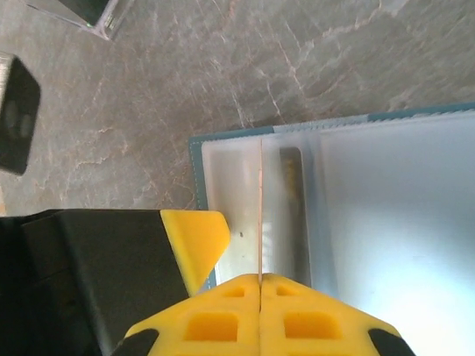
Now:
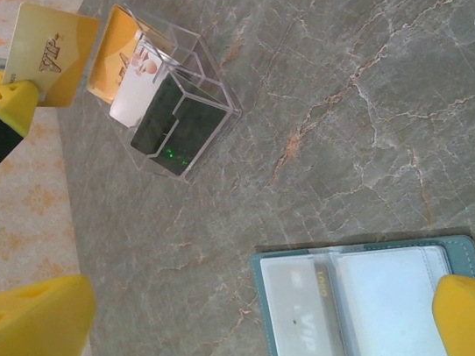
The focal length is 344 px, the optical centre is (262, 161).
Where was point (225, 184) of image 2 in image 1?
[158, 36]
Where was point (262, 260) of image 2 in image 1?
[204, 145]
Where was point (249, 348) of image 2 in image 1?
hidden
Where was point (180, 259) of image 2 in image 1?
[101, 151]
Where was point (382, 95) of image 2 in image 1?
out of view
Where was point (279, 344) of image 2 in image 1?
[217, 262]
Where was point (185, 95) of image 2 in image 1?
out of view
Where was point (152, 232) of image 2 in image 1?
[69, 116]
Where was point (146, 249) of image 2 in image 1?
[63, 139]
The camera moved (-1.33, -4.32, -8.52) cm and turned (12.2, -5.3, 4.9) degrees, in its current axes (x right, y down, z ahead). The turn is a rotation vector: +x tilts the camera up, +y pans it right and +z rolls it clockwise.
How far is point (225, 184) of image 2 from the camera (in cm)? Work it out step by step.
In image 1: (158, 36)
Lens distortion: small
Corrected for the turn = (158, 36) rotated by (-12.2, 5.3, -4.9) degrees = (190, 123)
Disparity in y = 123 - 184 = -61 px
Pixels from centre = 123 - 161 = -38 px
Depth = (focal length * move down - pixels from centre * move ahead) / disparity = (344 * (-4.32) - (-38) * (-8.52)) / (-61) = (-1486.08 - 323.76) / (-61) = -1809.84 / (-61) = 29.7 cm
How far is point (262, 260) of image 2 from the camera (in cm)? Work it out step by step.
In image 1: (204, 145)
Lens distortion: small
Corrected for the turn = (204, 145) rotated by (-12.2, 5.3, -4.9) degrees = (238, 222)
Disparity in y = 222 - 260 = -38 px
Pixels from centre = 222 - 161 = 61 px
Depth = (focal length * move down - pixels from centre * move ahead) / disparity = (344 * (-4.32) - 61 * (-8.52)) / (-38) = (-1486.08 - (-519.72)) / (-38) = -966.36 / (-38) = 25.4 cm
